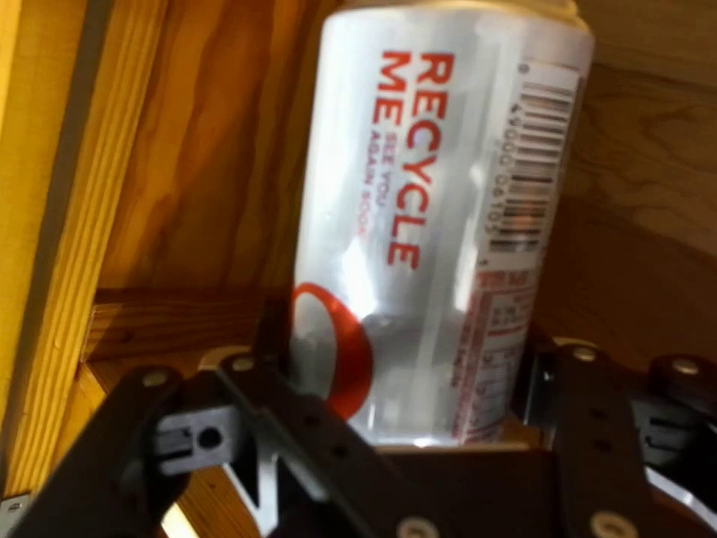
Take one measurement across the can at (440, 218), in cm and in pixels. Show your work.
Actual size ≈ 5.5 cm
Opposite edges: (303, 203), (549, 231)
Size in pixels = √((549 - 303)² + (231 - 203)²) = 248 px
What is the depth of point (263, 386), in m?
0.113
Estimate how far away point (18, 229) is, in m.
0.269
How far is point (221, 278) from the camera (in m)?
0.396
